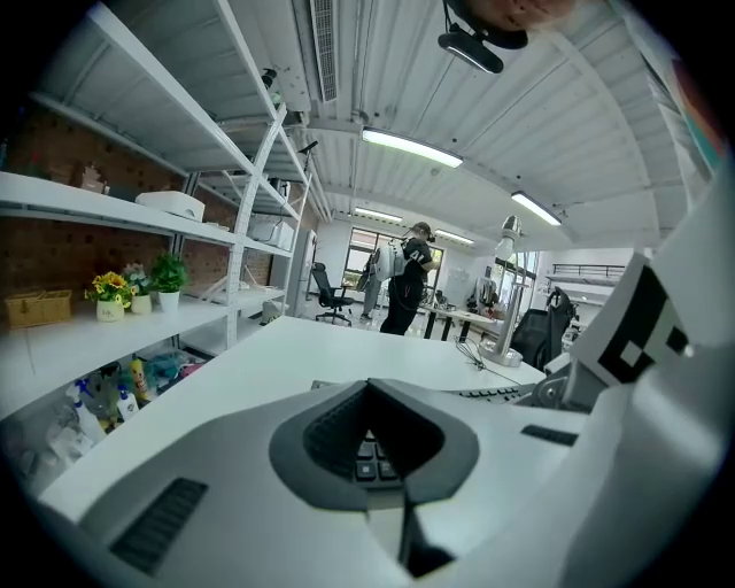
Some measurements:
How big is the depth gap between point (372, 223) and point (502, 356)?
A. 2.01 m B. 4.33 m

B. 4.33 m

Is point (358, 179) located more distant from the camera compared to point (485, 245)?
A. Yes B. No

B. No

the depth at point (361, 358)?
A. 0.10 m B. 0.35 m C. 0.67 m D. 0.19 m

B. 0.35 m

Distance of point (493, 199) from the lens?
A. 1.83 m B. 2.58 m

B. 2.58 m

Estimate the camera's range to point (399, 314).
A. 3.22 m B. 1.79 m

B. 1.79 m

